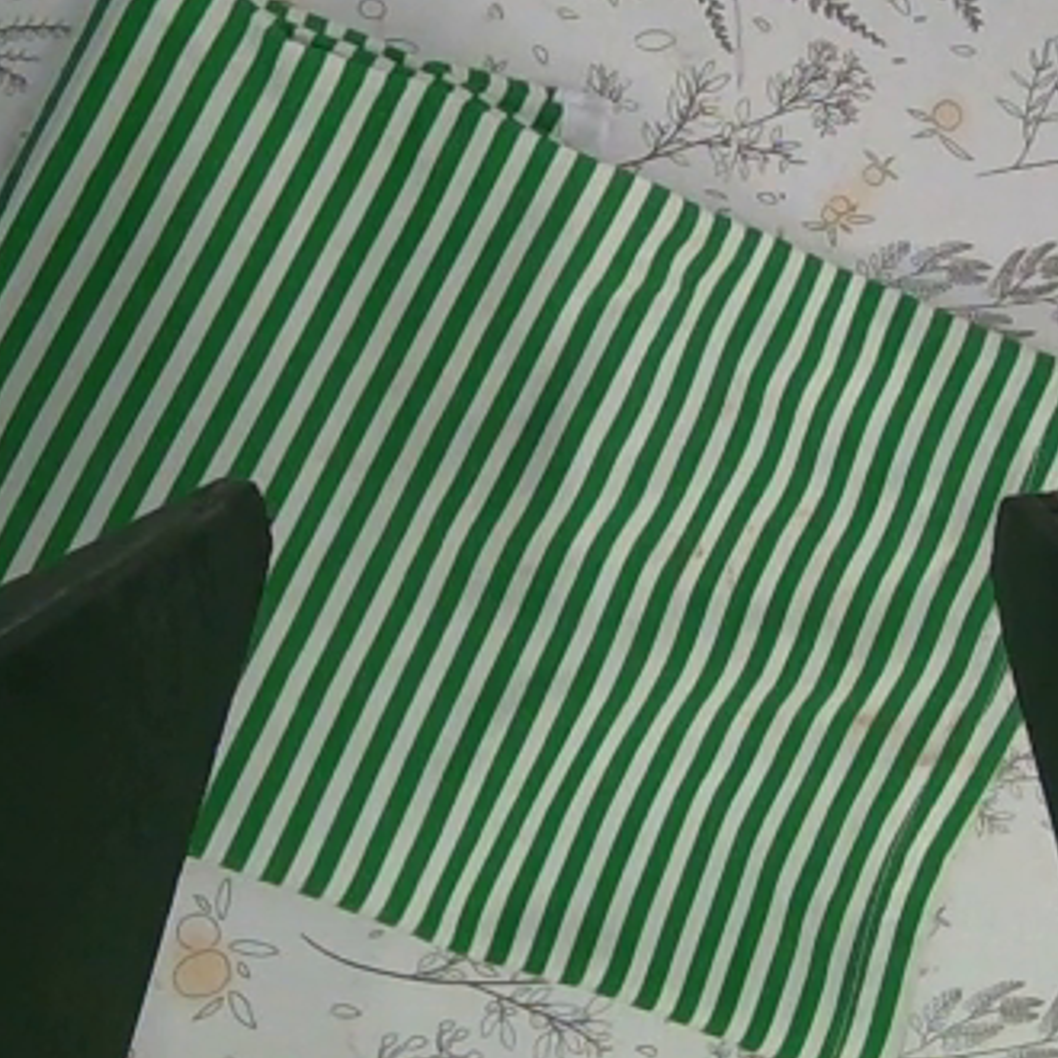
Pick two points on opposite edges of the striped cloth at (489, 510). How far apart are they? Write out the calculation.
Real size ≈ 18.6 cm
Edge pixels: (316, 891), (640, 179)
Size in the image = √((640 - 316)² + (891 - 179)²) = 782 px
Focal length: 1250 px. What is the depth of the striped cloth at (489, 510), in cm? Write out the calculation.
Distance from the camera = focal length · real size / size in the image = 1250 · 18.6 / 782 = 29.7 cm
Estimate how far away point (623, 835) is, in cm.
31.0
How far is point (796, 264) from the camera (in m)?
0.320
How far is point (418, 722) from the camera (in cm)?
29.9
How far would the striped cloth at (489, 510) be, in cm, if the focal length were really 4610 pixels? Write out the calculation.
Distance from the camera = focal length · real size / size in the image = 4610 · 18.6 / 782 = 109.6 cm
